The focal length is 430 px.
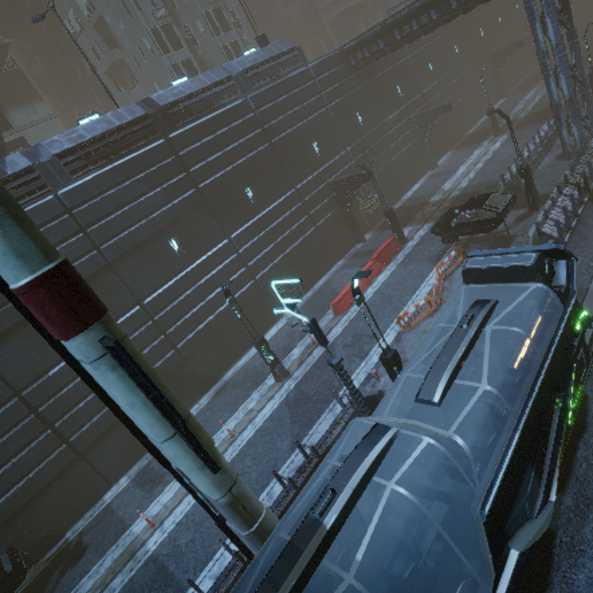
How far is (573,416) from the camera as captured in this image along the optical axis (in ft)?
41.1

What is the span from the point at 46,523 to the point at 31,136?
29.7 meters

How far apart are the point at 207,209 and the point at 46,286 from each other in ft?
57.0

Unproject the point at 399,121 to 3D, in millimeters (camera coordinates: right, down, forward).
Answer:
(8525, -14401, 34162)

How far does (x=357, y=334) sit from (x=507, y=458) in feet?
42.3

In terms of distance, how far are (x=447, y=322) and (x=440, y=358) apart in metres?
2.20

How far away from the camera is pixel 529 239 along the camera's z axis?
1858 cm

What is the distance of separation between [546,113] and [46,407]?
4031 cm

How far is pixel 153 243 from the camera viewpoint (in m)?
21.9

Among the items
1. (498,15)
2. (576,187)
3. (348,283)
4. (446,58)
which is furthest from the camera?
(498,15)

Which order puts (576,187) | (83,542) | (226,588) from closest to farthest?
(226,588) → (83,542) → (576,187)

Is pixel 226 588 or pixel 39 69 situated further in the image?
pixel 39 69

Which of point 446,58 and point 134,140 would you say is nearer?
point 134,140

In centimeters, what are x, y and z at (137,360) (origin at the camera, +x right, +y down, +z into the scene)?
(-278, 111, 790)

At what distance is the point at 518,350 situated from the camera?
894 cm

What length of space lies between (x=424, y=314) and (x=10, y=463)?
1798 cm

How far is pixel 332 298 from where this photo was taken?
25422 mm

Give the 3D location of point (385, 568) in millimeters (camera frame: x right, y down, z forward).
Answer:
(1513, 4487, 7180)

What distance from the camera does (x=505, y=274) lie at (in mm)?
10621

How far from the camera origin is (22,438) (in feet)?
60.2

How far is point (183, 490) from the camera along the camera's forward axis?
17731mm

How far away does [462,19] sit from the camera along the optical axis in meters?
40.8
